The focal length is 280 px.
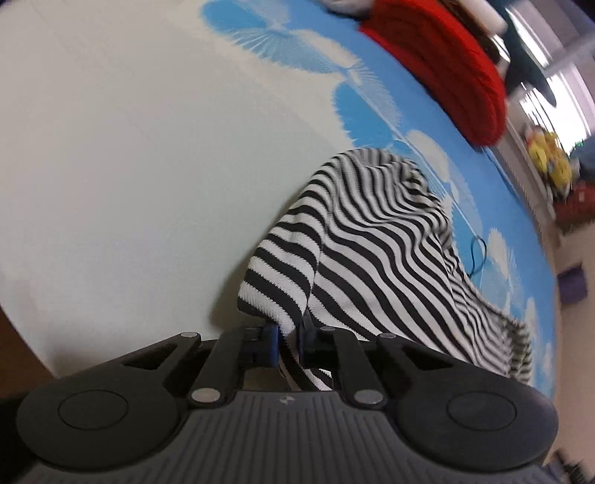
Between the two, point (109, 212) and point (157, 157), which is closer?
point (109, 212)

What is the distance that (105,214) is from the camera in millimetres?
173

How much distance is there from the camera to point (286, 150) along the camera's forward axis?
282 mm

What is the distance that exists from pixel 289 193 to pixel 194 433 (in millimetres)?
235

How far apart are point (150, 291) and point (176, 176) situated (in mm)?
97

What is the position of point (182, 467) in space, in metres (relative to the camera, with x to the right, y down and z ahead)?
(-0.020, 0.040, 0.036)

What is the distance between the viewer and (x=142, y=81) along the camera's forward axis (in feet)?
0.740

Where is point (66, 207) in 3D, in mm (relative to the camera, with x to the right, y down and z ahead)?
(-168, -32, 158)

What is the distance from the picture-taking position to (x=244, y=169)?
0.247 metres

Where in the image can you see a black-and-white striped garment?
[372,245]

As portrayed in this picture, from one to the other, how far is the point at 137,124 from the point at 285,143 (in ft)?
0.513

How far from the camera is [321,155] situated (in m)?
0.307

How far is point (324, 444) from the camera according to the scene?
45mm

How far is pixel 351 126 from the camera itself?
1.196ft

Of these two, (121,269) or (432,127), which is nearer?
(121,269)

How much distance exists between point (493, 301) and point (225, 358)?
1.784 feet

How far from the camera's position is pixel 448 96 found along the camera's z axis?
652 mm
